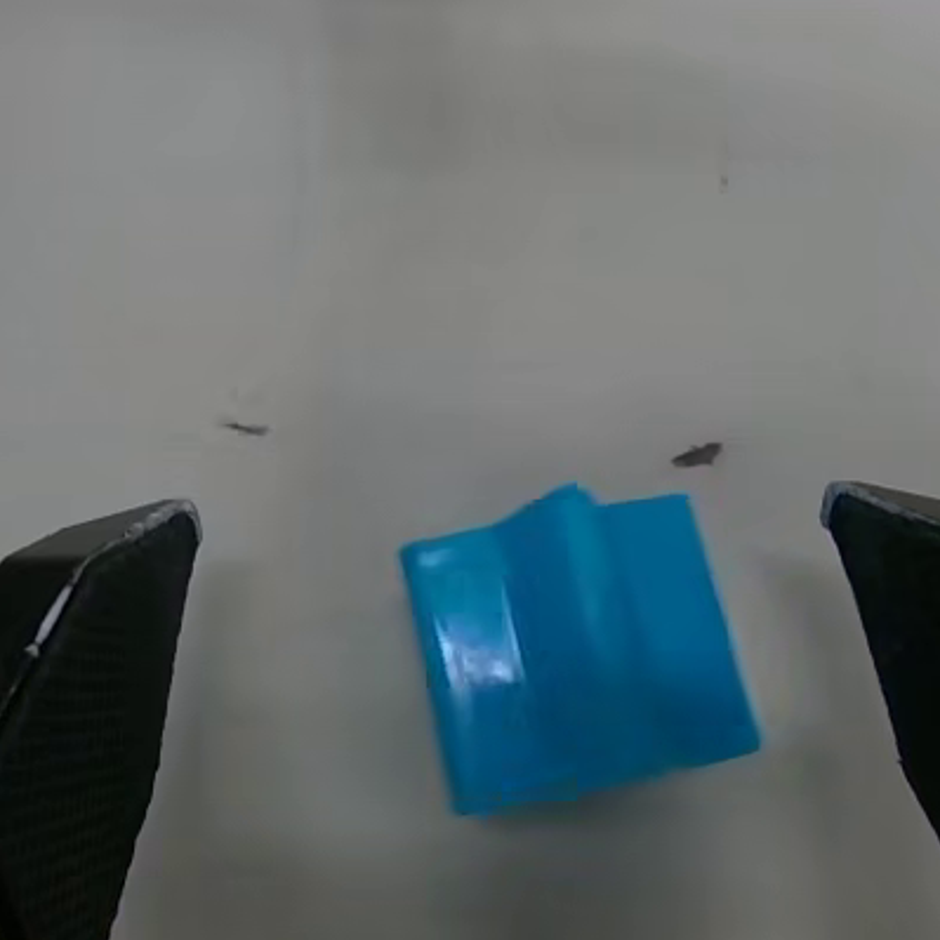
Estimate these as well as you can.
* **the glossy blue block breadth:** 3 centimetres
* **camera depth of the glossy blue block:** 9 centimetres
